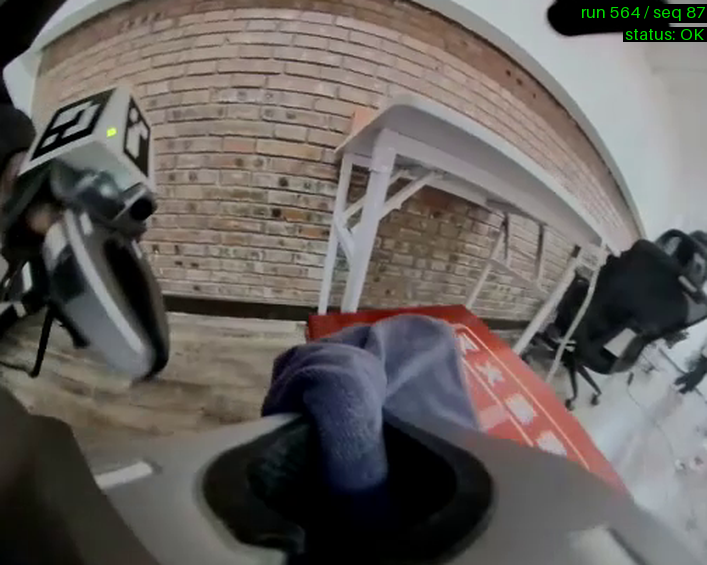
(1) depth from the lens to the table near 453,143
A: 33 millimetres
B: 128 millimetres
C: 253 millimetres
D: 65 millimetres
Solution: C
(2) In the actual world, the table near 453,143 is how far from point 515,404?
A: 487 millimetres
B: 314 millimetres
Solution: B
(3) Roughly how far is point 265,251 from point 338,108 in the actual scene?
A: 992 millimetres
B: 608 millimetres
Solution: B
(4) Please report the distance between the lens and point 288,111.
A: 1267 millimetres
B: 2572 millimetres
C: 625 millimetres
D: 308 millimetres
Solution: C
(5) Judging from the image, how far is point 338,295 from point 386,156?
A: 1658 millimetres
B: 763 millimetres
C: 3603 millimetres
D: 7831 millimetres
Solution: B
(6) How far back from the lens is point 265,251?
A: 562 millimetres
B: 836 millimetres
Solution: B
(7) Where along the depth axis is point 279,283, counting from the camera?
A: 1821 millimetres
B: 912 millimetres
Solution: B
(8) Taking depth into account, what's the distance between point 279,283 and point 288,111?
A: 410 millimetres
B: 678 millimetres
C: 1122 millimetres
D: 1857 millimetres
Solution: B
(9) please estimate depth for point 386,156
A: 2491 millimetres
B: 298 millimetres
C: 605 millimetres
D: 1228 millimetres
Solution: B
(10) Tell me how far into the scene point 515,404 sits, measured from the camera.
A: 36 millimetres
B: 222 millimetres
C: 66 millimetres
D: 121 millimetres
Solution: D
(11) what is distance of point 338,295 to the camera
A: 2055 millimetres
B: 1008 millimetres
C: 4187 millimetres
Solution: B
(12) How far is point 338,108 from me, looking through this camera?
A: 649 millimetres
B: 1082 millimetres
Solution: A
